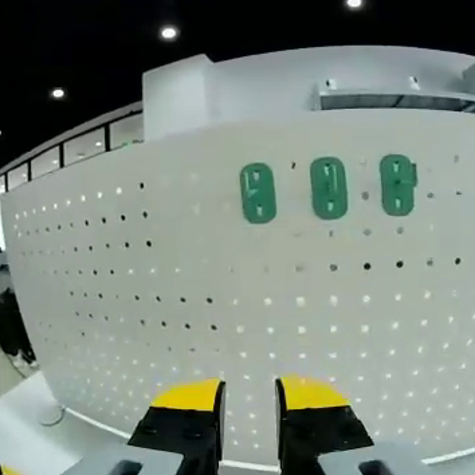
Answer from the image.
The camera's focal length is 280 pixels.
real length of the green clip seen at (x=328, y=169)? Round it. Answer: 4 cm
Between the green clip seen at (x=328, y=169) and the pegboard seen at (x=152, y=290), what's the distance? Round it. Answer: 18 cm
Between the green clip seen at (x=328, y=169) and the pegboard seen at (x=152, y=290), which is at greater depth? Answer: the pegboard
